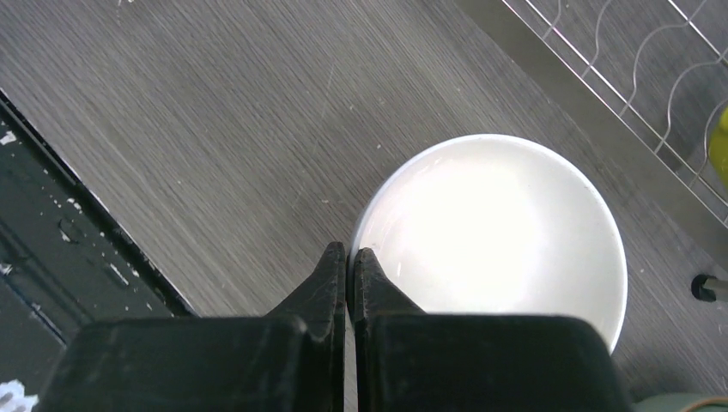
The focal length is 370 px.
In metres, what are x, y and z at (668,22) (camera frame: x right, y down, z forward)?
(0.267, -0.163, 0.318)

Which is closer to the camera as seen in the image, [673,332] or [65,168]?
[65,168]

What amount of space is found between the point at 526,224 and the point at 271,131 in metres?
0.178

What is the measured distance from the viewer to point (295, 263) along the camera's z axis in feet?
0.859

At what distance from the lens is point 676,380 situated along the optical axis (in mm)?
316

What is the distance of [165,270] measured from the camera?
0.246 metres

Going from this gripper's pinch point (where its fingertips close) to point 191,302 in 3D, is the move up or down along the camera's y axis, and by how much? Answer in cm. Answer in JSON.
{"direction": "down", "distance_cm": 4.4}

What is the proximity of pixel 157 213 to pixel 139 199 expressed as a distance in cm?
1.5

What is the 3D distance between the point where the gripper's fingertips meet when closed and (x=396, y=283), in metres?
0.022

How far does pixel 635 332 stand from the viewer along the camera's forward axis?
1.016ft

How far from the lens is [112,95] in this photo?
242mm

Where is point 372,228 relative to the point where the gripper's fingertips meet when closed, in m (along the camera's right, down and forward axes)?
(0.008, -0.011, -0.008)

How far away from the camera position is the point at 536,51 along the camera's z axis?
0.723ft

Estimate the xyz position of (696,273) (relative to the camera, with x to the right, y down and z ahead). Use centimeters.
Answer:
(29.5, 5.5, 32.1)

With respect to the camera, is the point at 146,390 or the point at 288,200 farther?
the point at 288,200

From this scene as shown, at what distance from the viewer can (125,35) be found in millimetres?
244

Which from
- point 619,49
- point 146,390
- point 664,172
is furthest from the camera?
point 619,49

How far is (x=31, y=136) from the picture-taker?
23.4cm

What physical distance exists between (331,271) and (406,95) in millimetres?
201

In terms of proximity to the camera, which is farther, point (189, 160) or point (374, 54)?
point (374, 54)

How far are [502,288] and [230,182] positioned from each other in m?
0.185

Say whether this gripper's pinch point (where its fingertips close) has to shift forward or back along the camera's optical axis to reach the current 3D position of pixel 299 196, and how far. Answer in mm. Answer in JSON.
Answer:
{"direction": "forward", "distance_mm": 113}

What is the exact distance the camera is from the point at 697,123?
320 mm

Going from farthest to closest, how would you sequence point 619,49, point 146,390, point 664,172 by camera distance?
point 619,49, point 664,172, point 146,390

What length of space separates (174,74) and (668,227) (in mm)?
411

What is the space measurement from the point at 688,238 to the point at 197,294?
1.326ft

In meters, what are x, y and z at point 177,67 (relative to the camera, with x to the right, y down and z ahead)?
(-0.123, -0.097, 0.249)
